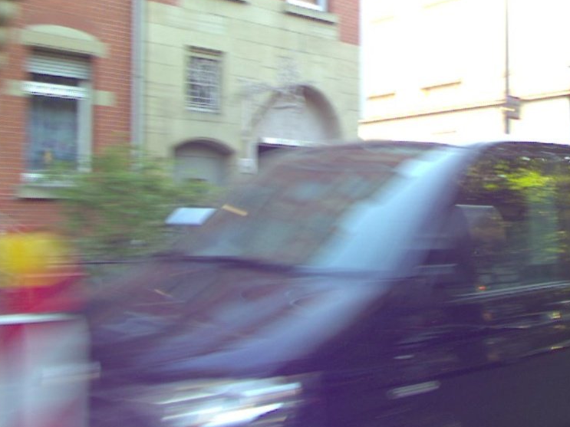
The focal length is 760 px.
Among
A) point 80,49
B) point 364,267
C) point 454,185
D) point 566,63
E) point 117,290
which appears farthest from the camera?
point 566,63

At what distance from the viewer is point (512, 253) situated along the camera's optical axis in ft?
12.1

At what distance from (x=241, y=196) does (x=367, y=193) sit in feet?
2.42

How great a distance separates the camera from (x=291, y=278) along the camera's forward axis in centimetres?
284

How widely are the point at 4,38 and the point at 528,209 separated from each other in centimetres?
929

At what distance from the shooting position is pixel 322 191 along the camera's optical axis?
342 cm

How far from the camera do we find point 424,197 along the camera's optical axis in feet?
9.93

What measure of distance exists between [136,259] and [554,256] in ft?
6.80

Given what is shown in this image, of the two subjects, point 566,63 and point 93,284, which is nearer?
point 93,284

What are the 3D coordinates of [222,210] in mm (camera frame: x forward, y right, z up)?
(3728, -305, 14)

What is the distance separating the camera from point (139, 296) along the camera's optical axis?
3081 millimetres

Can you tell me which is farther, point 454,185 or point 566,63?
point 566,63

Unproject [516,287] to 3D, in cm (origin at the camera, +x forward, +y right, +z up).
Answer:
(322, 99, -30)

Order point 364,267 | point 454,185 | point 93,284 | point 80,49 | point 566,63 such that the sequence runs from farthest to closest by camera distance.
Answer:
point 566,63 → point 80,49 → point 93,284 → point 454,185 → point 364,267

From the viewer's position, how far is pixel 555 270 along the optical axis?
352 cm

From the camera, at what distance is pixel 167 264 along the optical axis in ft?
11.1

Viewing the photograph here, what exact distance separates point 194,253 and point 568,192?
174cm

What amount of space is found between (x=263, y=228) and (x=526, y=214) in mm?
1338

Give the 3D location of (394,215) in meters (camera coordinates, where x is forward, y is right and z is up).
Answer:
(3.06, 0.45, -0.01)

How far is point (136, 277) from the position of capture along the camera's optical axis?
3.27 m

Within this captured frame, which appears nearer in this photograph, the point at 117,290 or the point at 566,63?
the point at 117,290

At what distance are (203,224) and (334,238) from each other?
0.90 m

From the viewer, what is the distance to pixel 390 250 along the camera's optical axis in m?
2.88
